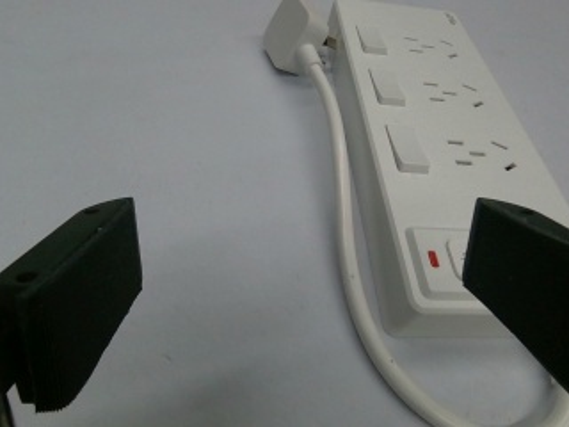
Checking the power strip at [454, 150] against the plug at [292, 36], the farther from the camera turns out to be the plug.
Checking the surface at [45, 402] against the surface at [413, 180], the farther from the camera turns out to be the surface at [413, 180].
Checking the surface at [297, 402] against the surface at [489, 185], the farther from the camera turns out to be the surface at [489, 185].
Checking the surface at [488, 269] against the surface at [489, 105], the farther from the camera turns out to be the surface at [489, 105].
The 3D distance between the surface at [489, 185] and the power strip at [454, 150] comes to 23 mm.
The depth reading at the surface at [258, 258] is 162 mm.
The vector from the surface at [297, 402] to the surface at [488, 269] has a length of 79 mm.
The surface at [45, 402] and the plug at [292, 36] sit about 211 mm from each other.
